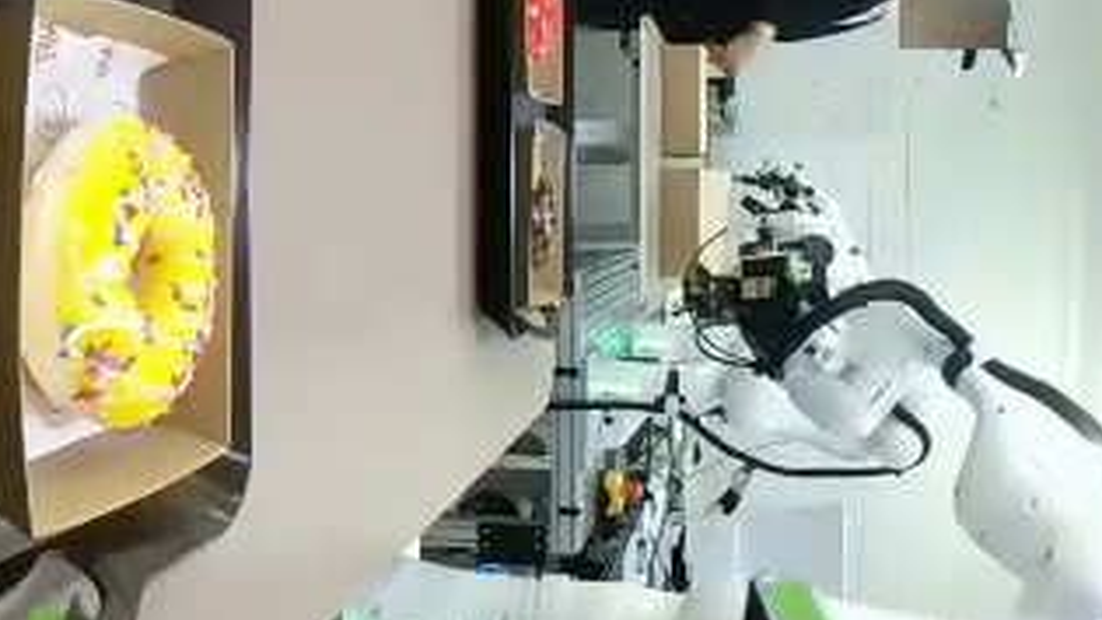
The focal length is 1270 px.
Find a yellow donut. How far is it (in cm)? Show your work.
Position in the image: (120, 239)
Endpoints: (118, 120), (118, 429)
Size in pixels = 429 − 120 = 309 px
Real size ≈ 9.3 cm
Distance = focal length × real size / size in pixels = 1270 × 9.3 / 309 = 38.2 cm
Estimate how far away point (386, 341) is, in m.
0.752
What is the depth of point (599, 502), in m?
2.797
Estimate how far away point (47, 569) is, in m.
0.377
